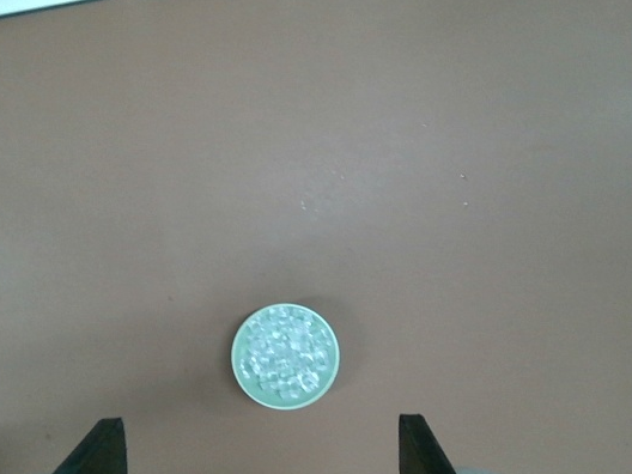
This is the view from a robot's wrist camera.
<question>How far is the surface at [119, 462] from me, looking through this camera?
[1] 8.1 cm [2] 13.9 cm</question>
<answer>[2]</answer>
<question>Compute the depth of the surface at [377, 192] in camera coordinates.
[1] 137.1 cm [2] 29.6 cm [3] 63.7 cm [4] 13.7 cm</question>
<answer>[3]</answer>
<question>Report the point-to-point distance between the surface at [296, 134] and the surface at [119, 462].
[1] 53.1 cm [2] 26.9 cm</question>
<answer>[1]</answer>
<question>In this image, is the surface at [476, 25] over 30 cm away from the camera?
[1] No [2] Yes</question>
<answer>[2]</answer>
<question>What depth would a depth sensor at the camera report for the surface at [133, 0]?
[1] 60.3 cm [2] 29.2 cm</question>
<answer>[1]</answer>
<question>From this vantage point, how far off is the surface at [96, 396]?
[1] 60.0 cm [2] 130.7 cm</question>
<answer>[1]</answer>
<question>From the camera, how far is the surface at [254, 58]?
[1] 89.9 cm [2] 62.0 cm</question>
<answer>[2]</answer>
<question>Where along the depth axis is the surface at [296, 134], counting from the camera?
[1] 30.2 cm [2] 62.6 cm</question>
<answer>[2]</answer>
